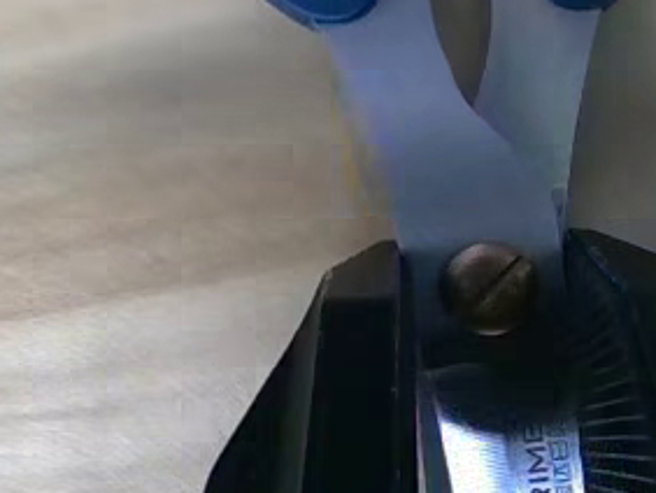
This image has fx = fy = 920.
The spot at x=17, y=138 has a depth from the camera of 0.115 metres.
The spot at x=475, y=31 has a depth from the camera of 0.094 metres.
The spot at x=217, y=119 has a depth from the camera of 0.109 metres.
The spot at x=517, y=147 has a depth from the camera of 0.094 metres.
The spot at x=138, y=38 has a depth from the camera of 0.111 metres.
